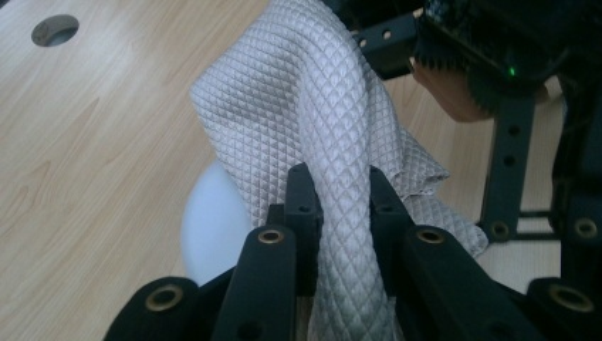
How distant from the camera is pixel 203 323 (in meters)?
0.063

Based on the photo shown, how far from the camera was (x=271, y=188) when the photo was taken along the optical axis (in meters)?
0.128

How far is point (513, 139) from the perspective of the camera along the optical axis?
10.7 cm

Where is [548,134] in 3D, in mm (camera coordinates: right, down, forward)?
(212, -31, 261)

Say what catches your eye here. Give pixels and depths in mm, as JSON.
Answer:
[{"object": "cloth", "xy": [313, 107], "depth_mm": 93}]

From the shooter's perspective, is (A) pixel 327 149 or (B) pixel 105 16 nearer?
(A) pixel 327 149

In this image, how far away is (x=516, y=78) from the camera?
0.100 m

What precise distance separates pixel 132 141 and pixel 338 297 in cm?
26.1

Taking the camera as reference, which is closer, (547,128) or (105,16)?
(547,128)

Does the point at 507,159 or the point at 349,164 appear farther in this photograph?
the point at 507,159

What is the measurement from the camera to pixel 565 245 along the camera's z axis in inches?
4.04

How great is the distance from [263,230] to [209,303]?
0.019m

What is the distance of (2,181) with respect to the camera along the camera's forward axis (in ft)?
0.852

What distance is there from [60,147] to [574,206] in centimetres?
35.0

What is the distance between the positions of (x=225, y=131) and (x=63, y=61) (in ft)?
0.980

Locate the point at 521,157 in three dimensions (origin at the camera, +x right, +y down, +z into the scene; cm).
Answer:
(7.6, -0.5, 10.6)

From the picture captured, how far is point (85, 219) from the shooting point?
243mm

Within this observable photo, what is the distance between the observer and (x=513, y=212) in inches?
4.16
